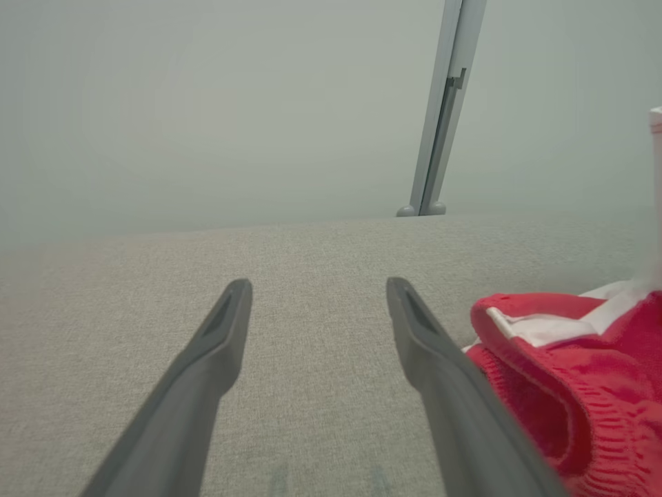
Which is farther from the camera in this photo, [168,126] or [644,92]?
[644,92]

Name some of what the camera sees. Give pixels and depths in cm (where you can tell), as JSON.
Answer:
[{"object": "metal post", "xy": [443, 111], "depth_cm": 66.3}, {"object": "shorts", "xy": [629, 373]}]

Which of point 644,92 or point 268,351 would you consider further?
point 644,92

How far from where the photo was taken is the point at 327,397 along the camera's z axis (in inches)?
7.83

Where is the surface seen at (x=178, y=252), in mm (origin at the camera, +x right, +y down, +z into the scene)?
(-157, 4, 344)

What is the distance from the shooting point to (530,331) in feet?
0.62

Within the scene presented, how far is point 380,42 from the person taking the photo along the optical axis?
1.854ft

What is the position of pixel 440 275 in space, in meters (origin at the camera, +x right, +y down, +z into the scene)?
(0.098, 0.024, 0.306)

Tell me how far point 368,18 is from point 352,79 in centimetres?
9.0

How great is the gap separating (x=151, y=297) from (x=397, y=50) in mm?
544

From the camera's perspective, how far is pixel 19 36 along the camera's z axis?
0.46m

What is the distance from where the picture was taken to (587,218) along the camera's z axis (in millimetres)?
436

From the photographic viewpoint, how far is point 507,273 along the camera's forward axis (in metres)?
0.31

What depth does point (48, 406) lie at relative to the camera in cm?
18.9

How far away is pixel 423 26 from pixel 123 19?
1.502 ft

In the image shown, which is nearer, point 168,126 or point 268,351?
point 268,351

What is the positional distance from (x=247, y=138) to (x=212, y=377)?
58.4 centimetres

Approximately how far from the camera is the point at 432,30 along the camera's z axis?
572 millimetres
